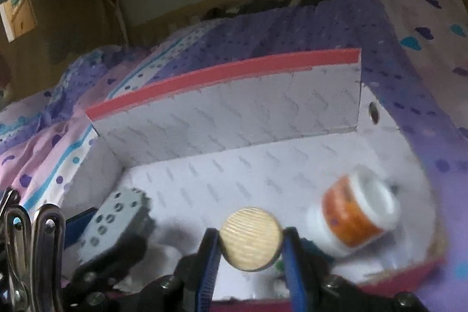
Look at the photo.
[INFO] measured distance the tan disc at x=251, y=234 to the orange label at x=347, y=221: 4.8 cm.
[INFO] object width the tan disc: 2.8 cm.
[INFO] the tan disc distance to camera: 11.3 cm.
